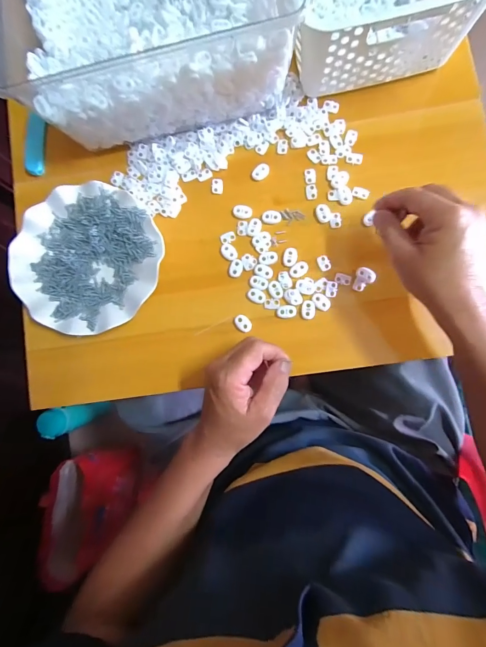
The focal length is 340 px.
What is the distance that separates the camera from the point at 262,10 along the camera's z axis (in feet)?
1.154

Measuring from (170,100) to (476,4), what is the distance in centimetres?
31.3

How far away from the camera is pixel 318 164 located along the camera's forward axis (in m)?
0.419

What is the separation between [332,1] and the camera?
41.6cm

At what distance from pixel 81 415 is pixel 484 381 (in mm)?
743

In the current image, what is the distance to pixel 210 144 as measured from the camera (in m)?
0.427

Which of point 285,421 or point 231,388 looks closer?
point 231,388

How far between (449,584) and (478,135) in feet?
1.517

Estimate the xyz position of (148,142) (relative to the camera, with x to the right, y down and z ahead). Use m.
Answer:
(-0.121, -0.232, 0.435)

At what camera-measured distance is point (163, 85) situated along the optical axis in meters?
0.344

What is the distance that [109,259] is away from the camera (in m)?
0.425

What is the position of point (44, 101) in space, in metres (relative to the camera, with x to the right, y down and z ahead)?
(-0.206, -0.231, 0.353)

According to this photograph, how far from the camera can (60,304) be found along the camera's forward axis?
0.409 m

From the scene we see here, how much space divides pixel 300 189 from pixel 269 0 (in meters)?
0.188

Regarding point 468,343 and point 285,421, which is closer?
point 468,343

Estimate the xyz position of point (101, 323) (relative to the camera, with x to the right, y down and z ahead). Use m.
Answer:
(-0.169, 0.000, 0.407)

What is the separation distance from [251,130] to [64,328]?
1.103ft

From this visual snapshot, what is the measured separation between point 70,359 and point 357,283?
14.23 inches

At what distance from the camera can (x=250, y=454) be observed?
16.25 inches

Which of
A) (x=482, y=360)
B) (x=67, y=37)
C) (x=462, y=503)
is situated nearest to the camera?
(x=482, y=360)

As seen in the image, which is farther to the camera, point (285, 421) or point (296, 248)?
point (285, 421)

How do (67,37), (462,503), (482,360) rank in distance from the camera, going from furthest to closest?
(462,503)
(67,37)
(482,360)

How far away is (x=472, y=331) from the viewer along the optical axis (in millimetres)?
293
